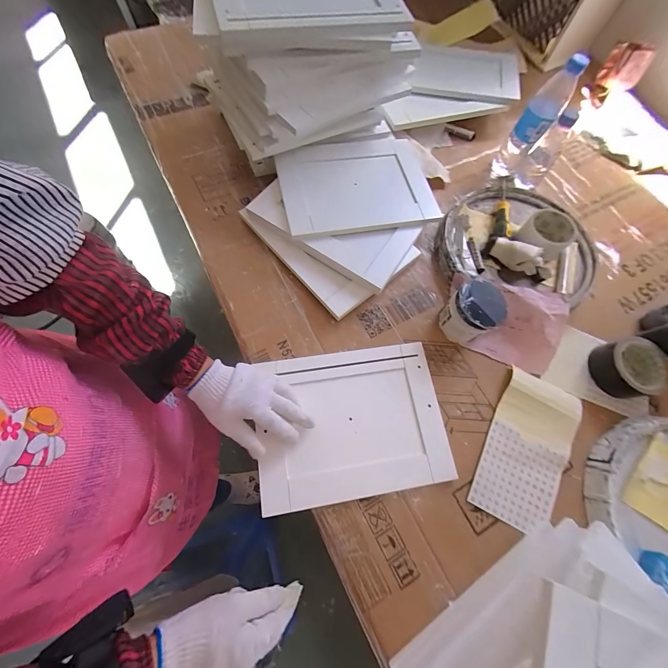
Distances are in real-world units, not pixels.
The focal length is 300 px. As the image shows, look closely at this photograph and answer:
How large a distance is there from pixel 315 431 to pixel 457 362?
26.8 cm

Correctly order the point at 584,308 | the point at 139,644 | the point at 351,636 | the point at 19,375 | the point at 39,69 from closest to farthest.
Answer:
the point at 19,375
the point at 139,644
the point at 584,308
the point at 351,636
the point at 39,69

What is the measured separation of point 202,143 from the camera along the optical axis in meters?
0.636

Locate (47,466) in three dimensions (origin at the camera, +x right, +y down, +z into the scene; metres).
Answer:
(-0.241, 0.111, 0.250)

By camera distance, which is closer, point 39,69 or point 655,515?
point 655,515

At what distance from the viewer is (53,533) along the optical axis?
0.266 m

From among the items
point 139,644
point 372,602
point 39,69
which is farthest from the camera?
point 39,69

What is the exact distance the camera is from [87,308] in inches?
11.71

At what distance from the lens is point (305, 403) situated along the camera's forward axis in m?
0.468

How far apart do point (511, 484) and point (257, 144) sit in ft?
2.242

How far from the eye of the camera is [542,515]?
448 millimetres

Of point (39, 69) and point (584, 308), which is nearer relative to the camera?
point (584, 308)

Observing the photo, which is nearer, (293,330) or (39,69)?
(293,330)

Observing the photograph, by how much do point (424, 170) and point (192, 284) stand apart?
3.598 ft

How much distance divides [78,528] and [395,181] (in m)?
0.668

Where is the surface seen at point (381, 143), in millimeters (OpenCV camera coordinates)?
(95, -382, 598)

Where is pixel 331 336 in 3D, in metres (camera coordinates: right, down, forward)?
(-0.004, 0.004, 0.524)

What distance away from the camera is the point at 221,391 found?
1.289 ft

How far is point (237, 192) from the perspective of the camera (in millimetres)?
592

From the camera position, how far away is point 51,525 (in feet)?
0.860

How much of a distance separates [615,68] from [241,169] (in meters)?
0.858

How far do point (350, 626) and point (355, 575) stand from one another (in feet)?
2.667

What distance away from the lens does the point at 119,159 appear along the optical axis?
1.515m
